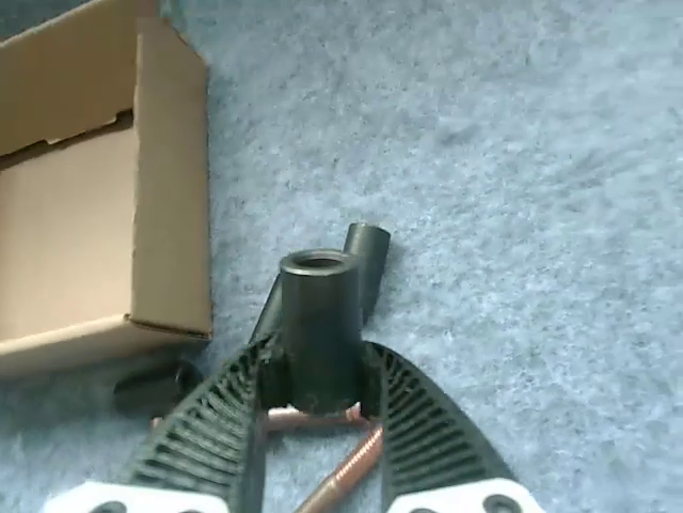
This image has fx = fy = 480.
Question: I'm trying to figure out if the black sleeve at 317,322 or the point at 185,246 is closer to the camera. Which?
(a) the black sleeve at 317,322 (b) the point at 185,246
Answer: a

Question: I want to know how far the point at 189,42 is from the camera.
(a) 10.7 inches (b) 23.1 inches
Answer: a

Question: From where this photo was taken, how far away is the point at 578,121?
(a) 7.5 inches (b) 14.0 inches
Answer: a

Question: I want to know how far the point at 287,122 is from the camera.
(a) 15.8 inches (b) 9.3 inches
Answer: b

